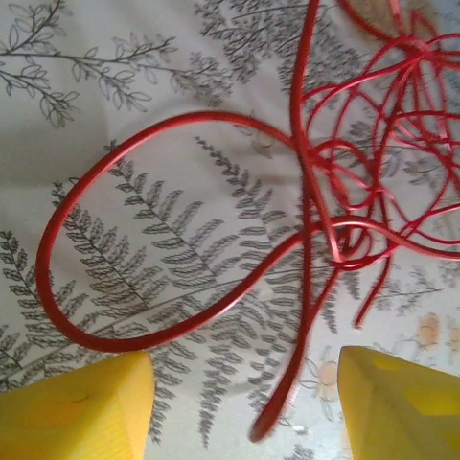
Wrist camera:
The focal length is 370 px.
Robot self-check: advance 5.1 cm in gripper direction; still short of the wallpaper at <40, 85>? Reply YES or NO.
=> NO.
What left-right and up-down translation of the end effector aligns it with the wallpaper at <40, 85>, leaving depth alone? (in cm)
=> Translate 5.5 cm left and 6.3 cm up.
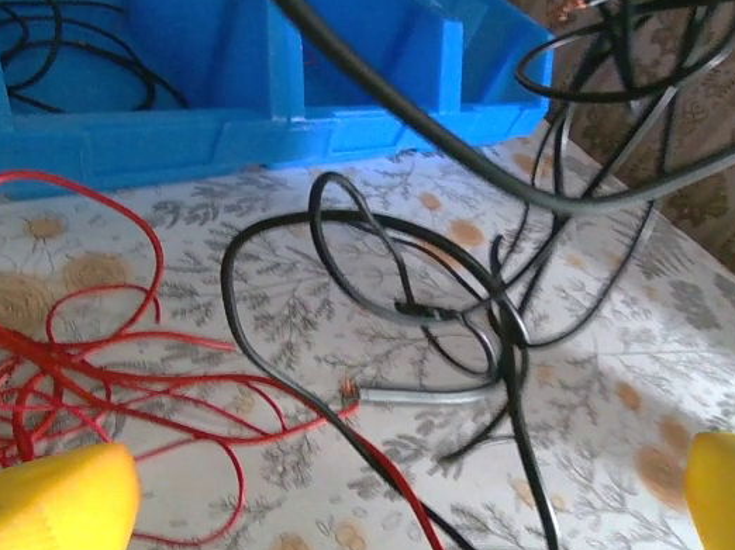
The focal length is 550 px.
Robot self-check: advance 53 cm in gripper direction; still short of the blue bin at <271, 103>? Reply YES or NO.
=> NO.
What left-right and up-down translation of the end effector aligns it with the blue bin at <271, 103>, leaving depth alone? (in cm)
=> Translate 7.7 cm left and 1.8 cm up.
